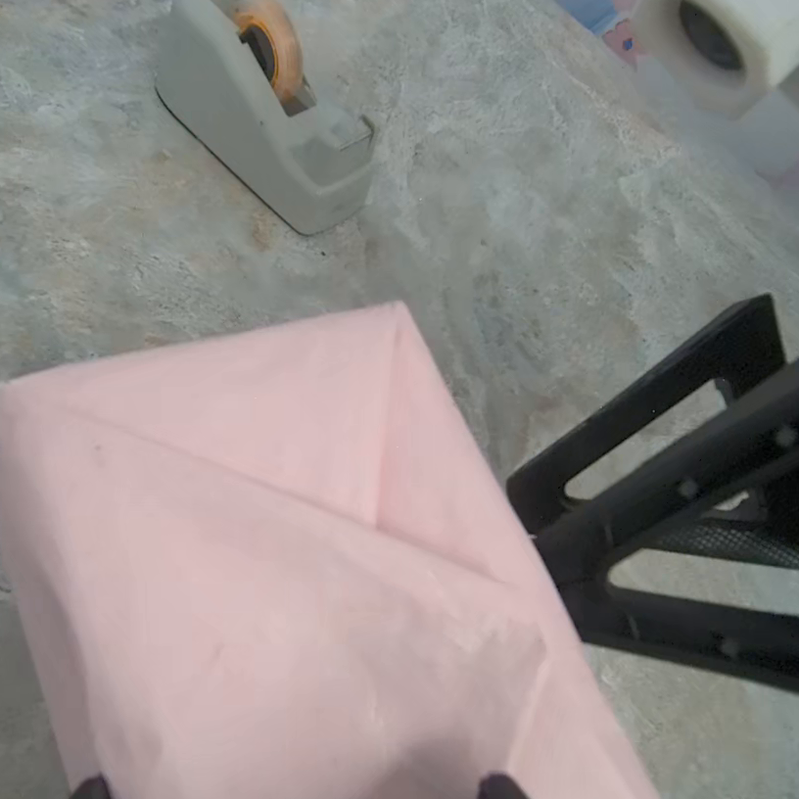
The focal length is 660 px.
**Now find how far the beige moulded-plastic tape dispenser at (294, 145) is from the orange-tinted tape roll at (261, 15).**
6 cm

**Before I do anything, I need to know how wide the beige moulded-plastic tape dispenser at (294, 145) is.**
6 cm

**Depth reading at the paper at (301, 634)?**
10 cm

